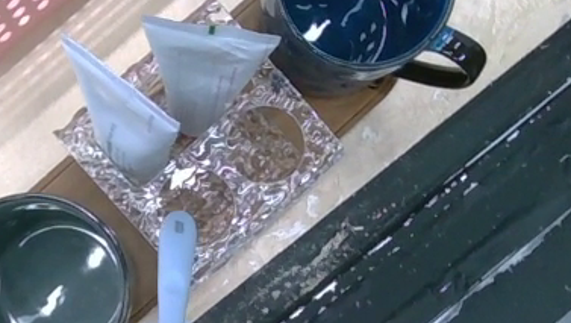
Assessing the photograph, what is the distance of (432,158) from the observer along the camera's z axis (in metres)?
0.444

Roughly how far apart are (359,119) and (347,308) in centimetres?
11.9

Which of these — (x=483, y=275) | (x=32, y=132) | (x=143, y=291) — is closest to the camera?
(x=143, y=291)

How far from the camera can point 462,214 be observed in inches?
17.25

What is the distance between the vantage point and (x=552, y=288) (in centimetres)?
43.6

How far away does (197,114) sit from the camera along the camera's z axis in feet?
0.996

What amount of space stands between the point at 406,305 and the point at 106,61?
9.70 inches

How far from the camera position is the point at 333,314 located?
0.416 m

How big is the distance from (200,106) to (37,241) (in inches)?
5.31

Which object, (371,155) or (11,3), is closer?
(11,3)

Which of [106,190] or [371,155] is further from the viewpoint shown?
[371,155]

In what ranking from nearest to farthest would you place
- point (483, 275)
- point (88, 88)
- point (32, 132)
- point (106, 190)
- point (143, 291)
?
point (88, 88)
point (106, 190)
point (143, 291)
point (32, 132)
point (483, 275)

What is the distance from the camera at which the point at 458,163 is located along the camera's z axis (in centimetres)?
44.6

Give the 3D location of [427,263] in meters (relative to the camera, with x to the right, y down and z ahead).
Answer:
(0.090, 0.066, 0.429)

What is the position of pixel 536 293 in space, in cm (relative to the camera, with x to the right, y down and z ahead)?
(16.0, 8.6, 43.4)

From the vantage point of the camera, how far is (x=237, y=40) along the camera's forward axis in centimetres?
23.8

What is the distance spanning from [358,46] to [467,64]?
8.4 centimetres

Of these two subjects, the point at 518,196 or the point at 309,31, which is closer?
the point at 309,31

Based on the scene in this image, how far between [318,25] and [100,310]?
8.43 inches

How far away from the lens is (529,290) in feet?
1.424

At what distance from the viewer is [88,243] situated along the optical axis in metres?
0.358

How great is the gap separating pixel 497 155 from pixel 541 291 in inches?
3.63

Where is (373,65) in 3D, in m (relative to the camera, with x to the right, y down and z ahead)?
(0.040, -0.044, 0.325)
